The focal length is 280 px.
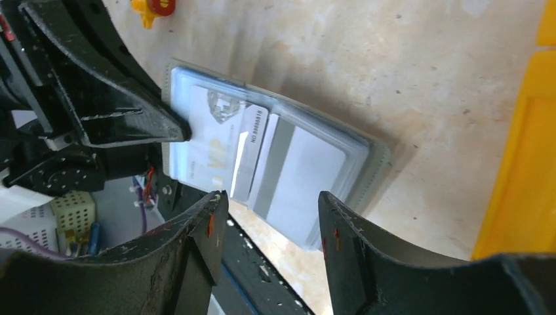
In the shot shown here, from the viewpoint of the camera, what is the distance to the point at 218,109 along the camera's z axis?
0.188 meters

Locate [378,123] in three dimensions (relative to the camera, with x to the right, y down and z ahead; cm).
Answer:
(6.3, -2.3, 17.7)

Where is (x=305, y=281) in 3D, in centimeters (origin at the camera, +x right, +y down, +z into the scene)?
(2.4, 10.7, 24.7)

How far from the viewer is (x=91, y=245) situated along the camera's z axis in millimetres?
675

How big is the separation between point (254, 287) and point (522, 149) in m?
0.265

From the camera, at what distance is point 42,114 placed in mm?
198

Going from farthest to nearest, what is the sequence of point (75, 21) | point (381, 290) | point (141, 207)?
point (141, 207)
point (75, 21)
point (381, 290)

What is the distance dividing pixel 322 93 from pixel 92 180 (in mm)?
306

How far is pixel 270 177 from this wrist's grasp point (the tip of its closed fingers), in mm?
48

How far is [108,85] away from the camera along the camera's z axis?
0.199 meters

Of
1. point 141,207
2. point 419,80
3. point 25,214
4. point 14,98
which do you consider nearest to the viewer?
point 419,80

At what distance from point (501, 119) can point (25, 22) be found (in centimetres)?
27.4

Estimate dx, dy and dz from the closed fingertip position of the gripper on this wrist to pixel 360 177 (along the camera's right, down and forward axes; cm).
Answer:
(5.4, -1.0, 2.3)

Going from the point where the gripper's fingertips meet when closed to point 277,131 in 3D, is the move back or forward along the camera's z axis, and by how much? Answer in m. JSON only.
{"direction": "forward", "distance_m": 0.029}

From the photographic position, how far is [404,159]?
0.557 ft

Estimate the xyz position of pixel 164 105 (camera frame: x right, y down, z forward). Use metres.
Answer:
(-0.081, -0.038, 0.200)

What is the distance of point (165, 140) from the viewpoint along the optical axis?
0.676ft

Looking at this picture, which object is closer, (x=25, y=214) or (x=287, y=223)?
(x=287, y=223)

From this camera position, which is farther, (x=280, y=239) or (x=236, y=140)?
(x=280, y=239)

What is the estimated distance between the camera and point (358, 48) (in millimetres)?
178

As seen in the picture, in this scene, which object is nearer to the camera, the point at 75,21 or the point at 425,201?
the point at 425,201

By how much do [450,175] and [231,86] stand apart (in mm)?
138

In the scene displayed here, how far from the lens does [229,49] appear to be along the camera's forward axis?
264 millimetres

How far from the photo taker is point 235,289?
317mm

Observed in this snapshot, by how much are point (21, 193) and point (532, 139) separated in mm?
432

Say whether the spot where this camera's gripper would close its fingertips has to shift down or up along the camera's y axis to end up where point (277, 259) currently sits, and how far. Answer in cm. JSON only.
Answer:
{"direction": "down", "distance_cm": 7.4}

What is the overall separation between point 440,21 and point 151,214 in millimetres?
451
